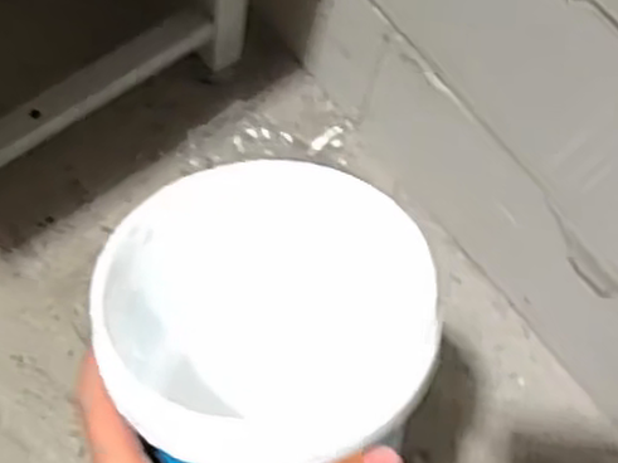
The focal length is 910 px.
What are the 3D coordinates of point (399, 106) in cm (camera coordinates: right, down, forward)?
(9.3, -13.0, 95.5)

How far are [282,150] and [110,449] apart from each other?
0.657 m

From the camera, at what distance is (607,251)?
2.492ft

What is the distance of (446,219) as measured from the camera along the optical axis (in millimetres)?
964

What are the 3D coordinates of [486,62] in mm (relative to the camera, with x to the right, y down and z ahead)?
(141, -136, 746)

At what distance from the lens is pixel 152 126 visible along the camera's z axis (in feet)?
3.114

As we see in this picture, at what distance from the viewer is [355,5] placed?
2.793 feet

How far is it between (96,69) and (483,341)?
0.475 m

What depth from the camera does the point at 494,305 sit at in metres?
0.965

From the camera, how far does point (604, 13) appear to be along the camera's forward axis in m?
0.612

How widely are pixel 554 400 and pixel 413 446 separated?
0.148 metres

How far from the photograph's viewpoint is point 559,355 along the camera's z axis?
0.924m

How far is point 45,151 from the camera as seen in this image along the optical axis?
2.918 feet

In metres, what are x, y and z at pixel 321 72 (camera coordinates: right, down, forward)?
(0.013, -0.170, 0.974)

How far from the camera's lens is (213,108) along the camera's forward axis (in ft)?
3.228
